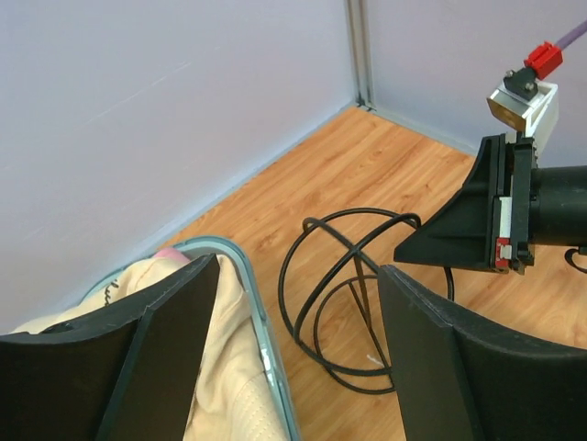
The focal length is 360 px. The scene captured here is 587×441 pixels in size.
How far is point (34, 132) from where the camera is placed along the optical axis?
1.542 feet

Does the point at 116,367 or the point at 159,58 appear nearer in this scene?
the point at 116,367

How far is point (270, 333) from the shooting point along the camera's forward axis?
1.062ft

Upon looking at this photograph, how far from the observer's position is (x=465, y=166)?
60.5 cm

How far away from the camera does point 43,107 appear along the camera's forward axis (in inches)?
18.24

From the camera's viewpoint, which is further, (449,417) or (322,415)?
(322,415)

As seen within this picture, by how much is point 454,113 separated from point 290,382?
558 millimetres

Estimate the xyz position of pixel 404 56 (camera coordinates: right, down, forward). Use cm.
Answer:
(20.1, -32.0, 68.2)

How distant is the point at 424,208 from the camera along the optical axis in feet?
1.873

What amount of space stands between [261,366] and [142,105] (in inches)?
17.27

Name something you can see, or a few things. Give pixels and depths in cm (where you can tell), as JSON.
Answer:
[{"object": "pink hat", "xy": [170, 253]}, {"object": "cream hat", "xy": [220, 367], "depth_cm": 28.5}]

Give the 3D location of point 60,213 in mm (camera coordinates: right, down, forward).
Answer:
(-365, -16, 543)

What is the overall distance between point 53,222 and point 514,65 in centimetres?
74.0

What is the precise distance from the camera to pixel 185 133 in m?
0.607

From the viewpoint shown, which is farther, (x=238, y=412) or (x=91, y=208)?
(x=91, y=208)

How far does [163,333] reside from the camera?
93 millimetres

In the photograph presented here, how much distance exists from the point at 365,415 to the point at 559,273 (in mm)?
307

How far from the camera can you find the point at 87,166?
534 mm
